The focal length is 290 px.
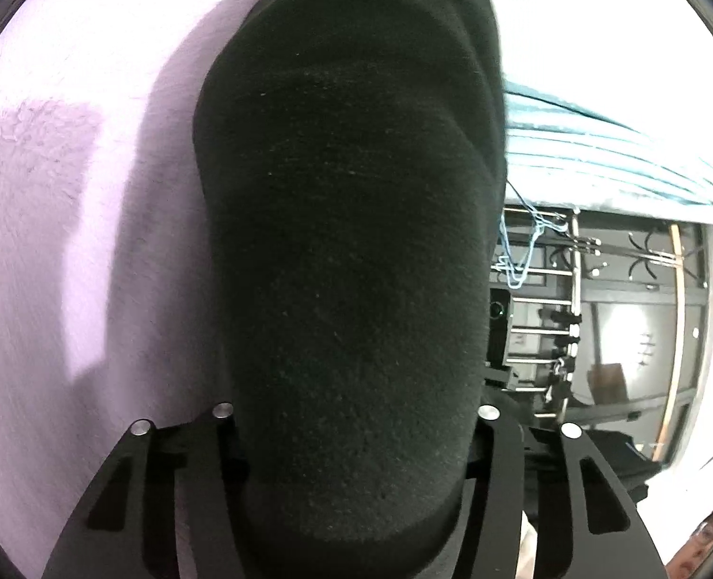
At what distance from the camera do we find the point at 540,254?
48.64 inches

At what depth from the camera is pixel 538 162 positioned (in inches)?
36.77

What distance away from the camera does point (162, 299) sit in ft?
0.349

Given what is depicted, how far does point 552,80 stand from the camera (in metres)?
0.800

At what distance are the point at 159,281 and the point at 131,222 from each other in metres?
0.028

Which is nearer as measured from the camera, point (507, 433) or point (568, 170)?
point (507, 433)

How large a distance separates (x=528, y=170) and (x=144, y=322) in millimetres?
1227

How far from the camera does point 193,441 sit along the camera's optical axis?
0.220 feet

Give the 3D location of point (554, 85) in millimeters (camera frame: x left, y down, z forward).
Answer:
(-847, -879, 815)

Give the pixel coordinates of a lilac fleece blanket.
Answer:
(76, 264)

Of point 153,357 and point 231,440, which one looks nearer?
point 231,440

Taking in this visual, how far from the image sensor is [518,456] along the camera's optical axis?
61 millimetres

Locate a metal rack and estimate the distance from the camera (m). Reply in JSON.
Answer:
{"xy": [543, 301], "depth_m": 1.218}

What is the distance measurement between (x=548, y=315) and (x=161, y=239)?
1.504 metres

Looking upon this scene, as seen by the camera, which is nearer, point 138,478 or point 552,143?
point 138,478

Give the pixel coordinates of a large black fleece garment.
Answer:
[351,273]

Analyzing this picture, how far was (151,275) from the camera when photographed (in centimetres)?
10.2

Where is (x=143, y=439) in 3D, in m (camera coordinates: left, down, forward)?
(0.064, 0.045, 0.063)

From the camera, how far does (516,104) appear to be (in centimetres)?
96.8

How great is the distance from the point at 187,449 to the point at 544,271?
1500 millimetres

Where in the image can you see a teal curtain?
(598, 159)
